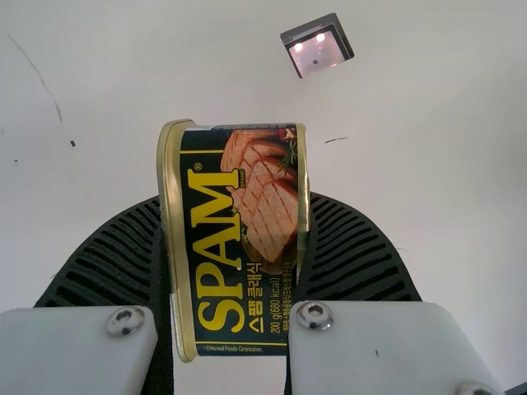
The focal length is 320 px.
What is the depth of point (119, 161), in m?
0.317
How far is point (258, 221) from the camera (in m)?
0.104
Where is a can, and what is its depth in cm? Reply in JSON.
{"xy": [233, 181], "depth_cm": 10.3}
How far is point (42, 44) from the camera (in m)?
0.326
